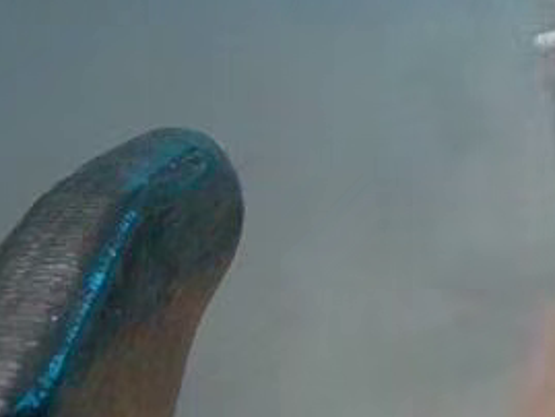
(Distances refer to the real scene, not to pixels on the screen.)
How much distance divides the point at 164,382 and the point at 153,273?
1.3cm

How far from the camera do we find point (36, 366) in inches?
2.59

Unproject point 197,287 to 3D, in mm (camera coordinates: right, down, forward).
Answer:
(-8, 8, 94)

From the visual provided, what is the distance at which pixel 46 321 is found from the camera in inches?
2.67

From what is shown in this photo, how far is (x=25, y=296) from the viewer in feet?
0.228

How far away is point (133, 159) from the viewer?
8.8 centimetres

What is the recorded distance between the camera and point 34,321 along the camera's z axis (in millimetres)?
68

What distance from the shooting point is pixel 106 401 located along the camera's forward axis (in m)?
0.072

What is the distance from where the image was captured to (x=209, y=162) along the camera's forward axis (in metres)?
0.096

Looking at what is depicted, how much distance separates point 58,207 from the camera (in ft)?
0.259

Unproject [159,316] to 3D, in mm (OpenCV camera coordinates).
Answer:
(-11, 10, 82)

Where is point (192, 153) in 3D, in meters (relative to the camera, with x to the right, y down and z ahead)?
(-0.009, -0.006, 0.093)

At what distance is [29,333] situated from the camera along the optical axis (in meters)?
0.067
